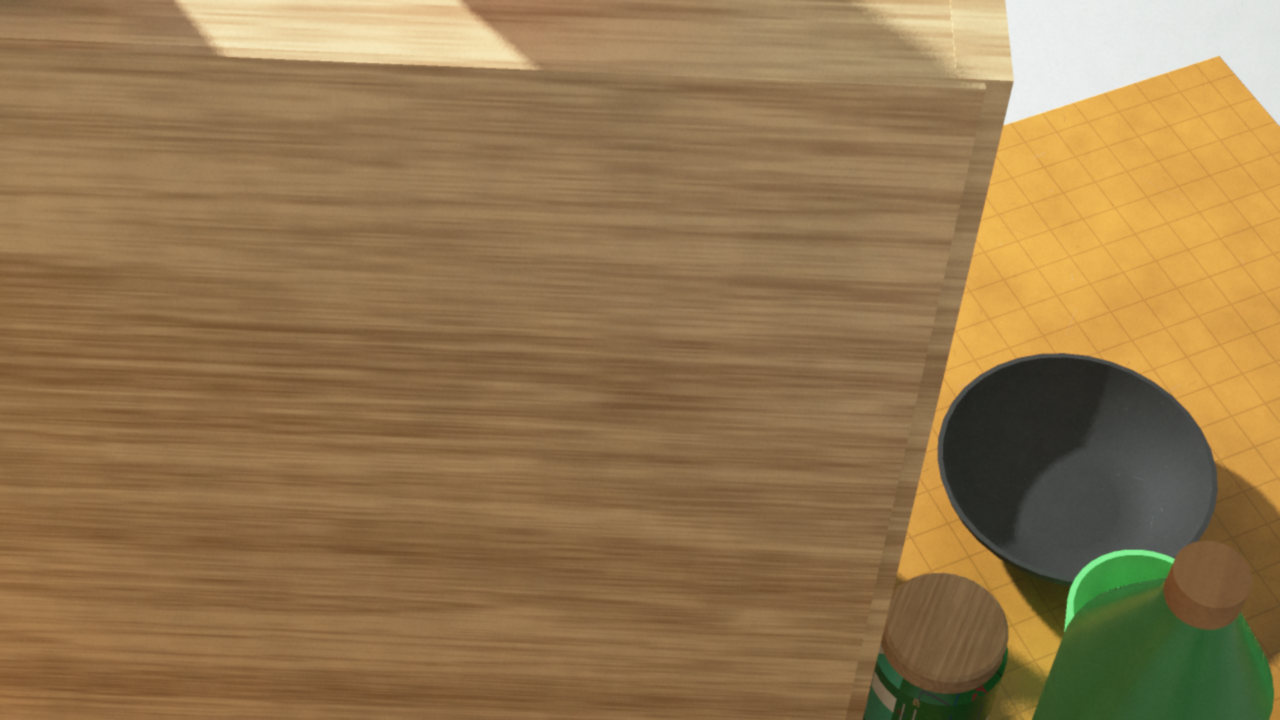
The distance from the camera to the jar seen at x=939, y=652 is 39.3 inches.
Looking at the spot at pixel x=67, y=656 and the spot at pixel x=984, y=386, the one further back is the spot at pixel x=984, y=386.
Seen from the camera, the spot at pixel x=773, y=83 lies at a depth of 24.9 inches.
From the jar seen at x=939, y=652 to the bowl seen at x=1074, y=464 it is 9.5 inches.
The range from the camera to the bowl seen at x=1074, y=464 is 47.3 inches.
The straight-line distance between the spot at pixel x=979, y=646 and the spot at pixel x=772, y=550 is 8.0 inches.
